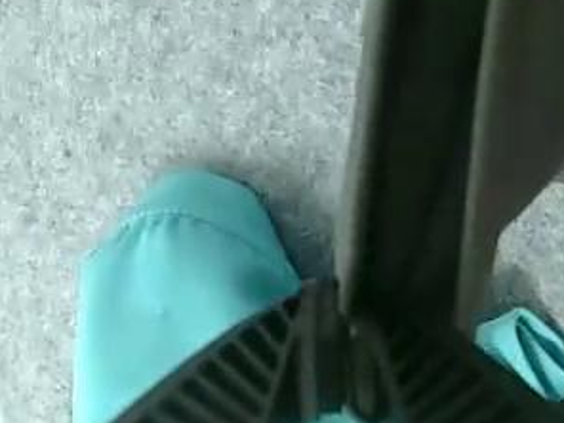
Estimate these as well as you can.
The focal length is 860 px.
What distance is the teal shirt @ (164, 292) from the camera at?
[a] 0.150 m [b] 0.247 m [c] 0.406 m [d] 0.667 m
b
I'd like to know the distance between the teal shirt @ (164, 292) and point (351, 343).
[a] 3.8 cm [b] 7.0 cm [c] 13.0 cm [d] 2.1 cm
c
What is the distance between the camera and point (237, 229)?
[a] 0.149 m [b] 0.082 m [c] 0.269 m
c
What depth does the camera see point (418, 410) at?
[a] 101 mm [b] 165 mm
a
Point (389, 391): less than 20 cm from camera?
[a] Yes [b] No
a
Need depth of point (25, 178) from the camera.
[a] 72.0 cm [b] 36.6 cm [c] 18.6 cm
b
